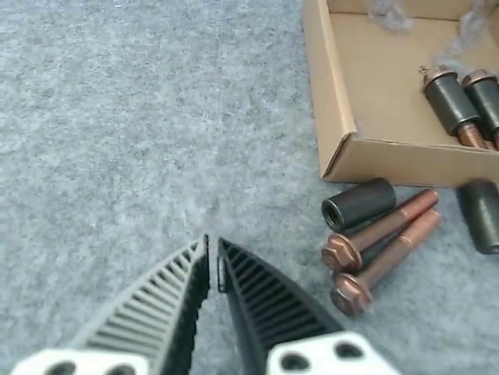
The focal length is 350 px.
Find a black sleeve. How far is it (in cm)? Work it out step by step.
Pixel: (359, 202)
Edges: (324, 219), (394, 190)
Apparent span = sqrt((394 - 324)**2 + (219 - 190)**2) = 76 px
Actual span ~ 3.9 cm
Depth = focal length * actual span / apparent span = 350 * 3.9 / 76 = 18.0 cm
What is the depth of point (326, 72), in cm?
20.6
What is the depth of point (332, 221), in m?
0.184
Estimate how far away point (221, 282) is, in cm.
12.2
